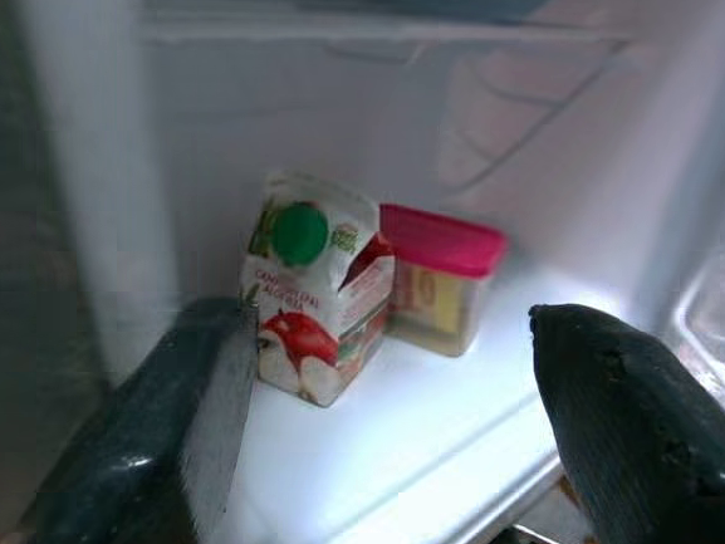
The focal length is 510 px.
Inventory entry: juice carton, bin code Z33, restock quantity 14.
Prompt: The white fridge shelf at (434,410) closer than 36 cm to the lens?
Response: yep

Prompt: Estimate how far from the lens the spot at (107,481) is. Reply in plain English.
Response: 5.4 cm or so.

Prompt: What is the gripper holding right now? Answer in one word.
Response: Nothing

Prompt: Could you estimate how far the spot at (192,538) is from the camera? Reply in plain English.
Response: 6.3 cm.

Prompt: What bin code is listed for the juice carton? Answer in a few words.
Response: Bin code Z33

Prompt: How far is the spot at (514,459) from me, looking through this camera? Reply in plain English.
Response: Looks like 27.0 cm.

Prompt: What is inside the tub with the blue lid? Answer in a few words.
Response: The tub's lid is pink, not blue.

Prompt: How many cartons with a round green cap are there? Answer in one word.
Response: One

